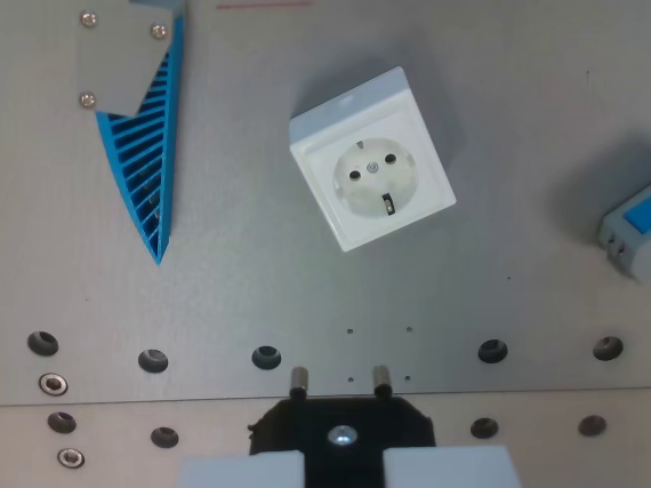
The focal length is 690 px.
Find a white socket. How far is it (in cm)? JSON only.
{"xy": [363, 151], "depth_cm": 33.2}
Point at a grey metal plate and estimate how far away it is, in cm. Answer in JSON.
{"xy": [554, 102], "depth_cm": 35.9}
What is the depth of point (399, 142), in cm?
31.7
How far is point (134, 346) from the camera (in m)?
0.425
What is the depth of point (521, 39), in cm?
34.5
